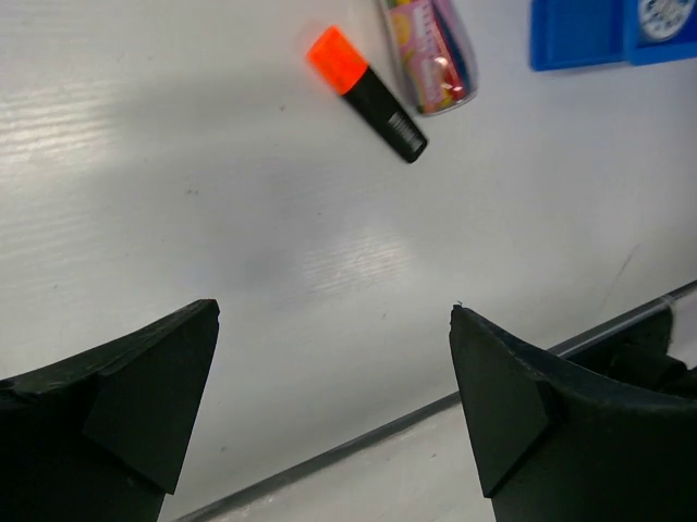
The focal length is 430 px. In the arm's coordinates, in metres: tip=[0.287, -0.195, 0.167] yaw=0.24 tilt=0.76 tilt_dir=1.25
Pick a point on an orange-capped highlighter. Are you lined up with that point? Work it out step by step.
Orange-capped highlighter: pixel (332, 54)
Where the gripper would land if it went straight down: (234, 236)
Offset right in the image ≈ 0.063 m
Offset up in the image ≈ 0.112 m
Image right, in the arm's axes = (cos(yaw), sin(yaw)) = (cos(0.24), sin(0.24)) = (0.971, 0.238)
Image up, in the arm's axes = (-sin(yaw), cos(yaw)) = (-0.238, 0.971)
Move = offset right * image right + offset up * image up = 0.063 * (0.971, 0.238) + 0.112 * (-0.238, 0.971) = (0.035, 0.124) m
Goal = tip + move = (0.287, -0.195) + (0.035, 0.124) = (0.322, -0.071) m
Distance to move = sqrt(0.035^2 + 0.124^2) = 0.129 m
Lined up (within 0.02 m)? 0.129 >= 0.02, so no
